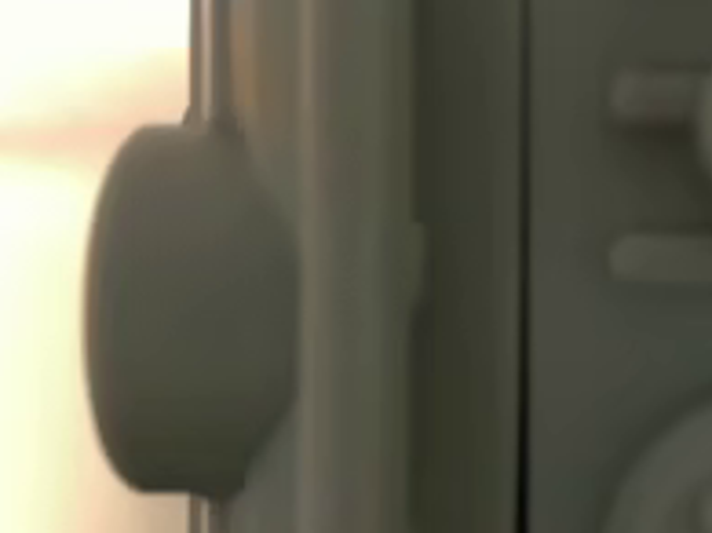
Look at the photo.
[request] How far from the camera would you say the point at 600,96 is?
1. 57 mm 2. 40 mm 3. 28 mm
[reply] 1
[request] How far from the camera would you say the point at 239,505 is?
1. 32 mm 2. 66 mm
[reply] 2
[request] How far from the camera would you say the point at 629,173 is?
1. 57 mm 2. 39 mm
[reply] 1
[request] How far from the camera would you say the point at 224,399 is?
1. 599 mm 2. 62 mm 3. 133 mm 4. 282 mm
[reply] 2
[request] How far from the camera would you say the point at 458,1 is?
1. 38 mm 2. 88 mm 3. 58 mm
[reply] 3
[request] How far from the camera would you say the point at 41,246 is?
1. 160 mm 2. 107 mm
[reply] 1
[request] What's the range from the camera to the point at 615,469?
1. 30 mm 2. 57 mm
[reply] 2
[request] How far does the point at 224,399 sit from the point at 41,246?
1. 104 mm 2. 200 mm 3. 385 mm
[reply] 1
